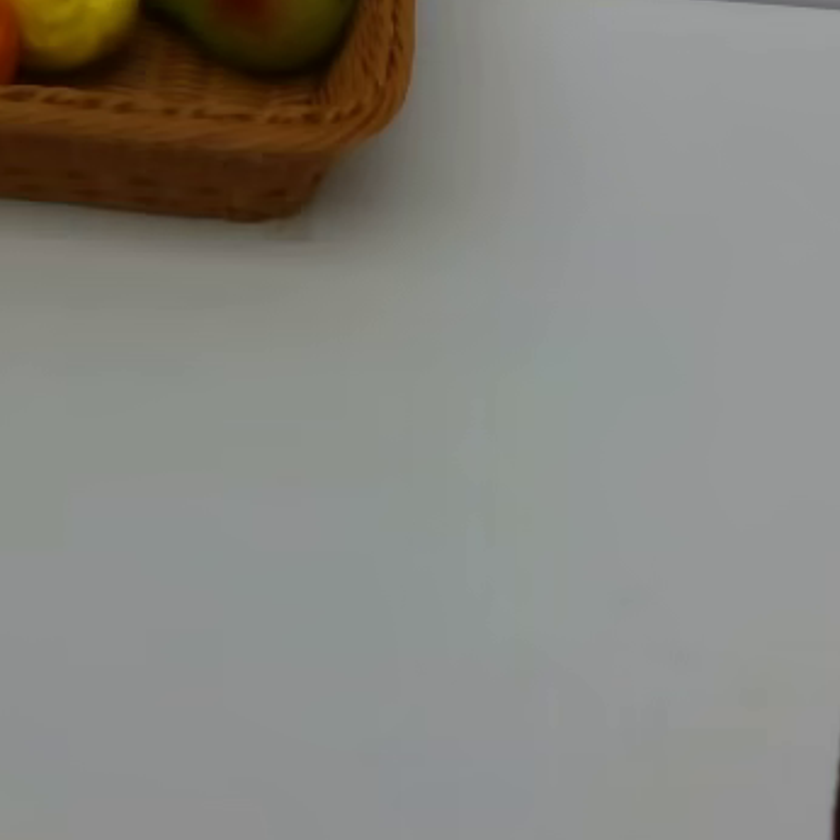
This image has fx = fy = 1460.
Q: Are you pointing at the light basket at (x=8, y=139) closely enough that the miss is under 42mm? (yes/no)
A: No.
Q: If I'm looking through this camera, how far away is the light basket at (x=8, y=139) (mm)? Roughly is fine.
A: 494
